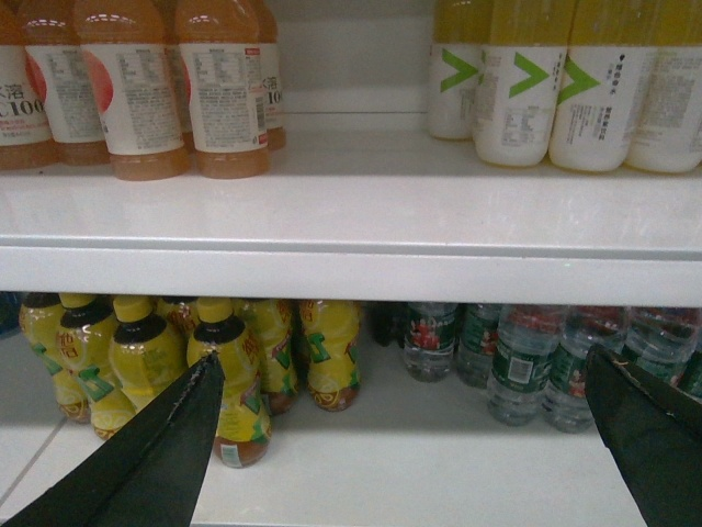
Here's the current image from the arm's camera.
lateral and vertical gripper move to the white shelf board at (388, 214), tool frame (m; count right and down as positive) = (0.013, 0.051)
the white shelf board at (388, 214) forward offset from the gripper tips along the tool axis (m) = 0.212
